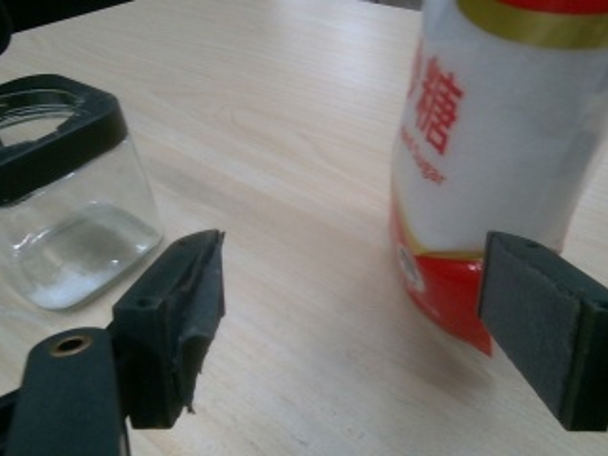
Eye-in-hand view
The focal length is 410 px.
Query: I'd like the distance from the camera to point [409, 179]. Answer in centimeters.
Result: 14.8
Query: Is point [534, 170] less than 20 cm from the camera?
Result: yep
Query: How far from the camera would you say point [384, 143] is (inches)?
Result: 11.9
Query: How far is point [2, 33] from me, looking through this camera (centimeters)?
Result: 20.4
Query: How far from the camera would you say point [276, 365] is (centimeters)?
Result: 18.2
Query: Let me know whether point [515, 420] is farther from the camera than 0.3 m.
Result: nope
